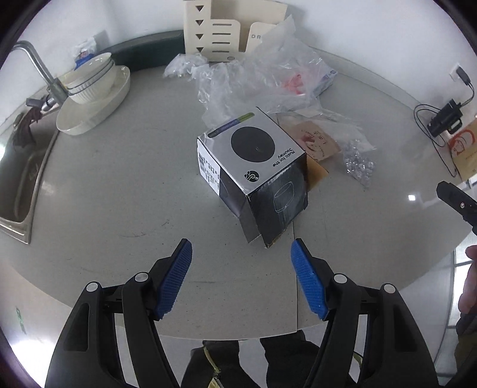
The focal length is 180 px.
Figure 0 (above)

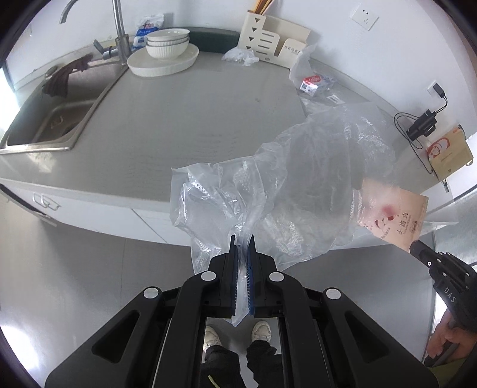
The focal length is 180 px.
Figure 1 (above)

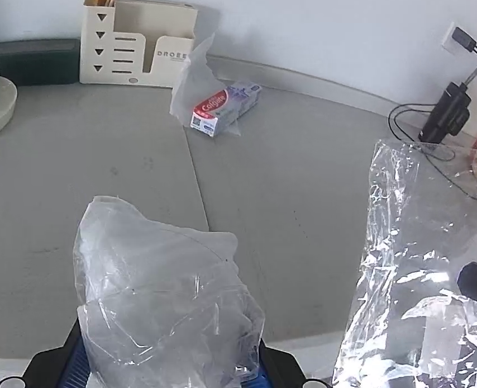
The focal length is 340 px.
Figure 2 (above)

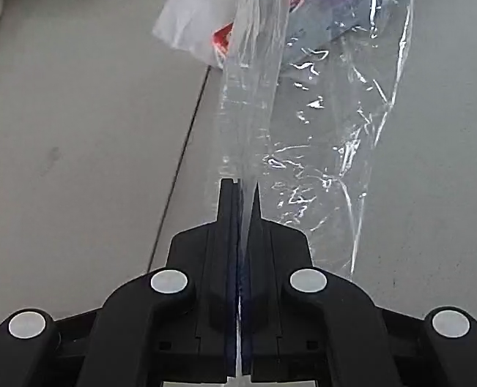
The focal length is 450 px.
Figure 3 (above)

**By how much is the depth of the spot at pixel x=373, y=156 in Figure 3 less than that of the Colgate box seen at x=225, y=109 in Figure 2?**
24.2 centimeters

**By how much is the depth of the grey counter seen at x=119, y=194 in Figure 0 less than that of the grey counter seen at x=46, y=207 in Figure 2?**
16.8 centimeters

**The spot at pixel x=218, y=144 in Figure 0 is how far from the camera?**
16.7 centimeters

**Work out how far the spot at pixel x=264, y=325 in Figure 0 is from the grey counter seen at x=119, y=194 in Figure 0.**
26.5 centimeters

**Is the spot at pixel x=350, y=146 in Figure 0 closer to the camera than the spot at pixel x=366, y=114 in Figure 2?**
yes

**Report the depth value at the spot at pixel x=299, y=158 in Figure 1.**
16.3 centimeters

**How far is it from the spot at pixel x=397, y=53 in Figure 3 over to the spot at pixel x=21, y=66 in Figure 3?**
39.9 centimeters

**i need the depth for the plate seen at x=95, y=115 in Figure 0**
23.4 centimeters

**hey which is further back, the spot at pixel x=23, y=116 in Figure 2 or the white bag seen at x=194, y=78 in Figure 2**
the white bag seen at x=194, y=78 in Figure 2

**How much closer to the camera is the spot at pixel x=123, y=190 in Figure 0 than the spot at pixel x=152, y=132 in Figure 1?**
6.3 centimeters

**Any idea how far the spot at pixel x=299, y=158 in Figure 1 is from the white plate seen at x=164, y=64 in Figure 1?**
43.6 centimeters

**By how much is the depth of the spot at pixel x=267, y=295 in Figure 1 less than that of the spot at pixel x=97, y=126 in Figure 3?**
33.1 centimeters

